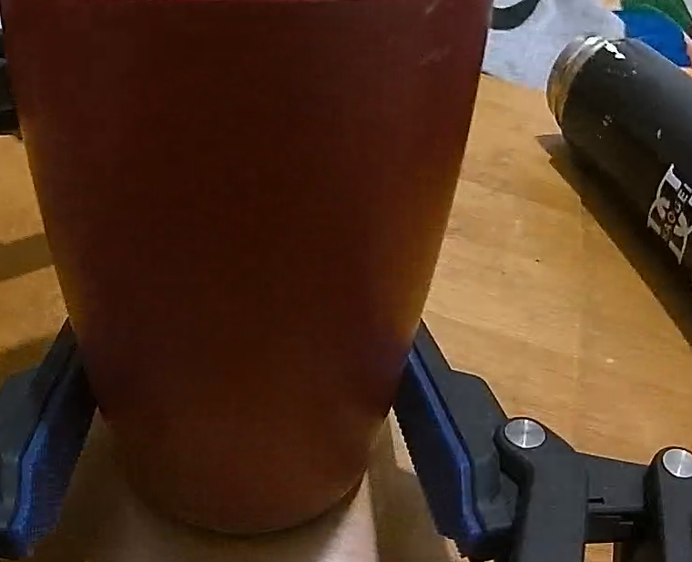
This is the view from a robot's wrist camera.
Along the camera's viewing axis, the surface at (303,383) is 7.8 centimeters out.
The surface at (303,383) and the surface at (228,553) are 5.8 centimeters apart.
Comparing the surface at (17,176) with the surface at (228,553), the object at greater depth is the surface at (17,176).
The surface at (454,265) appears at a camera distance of 18.6 centimeters.
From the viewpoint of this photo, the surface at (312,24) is 4.4 centimeters away.
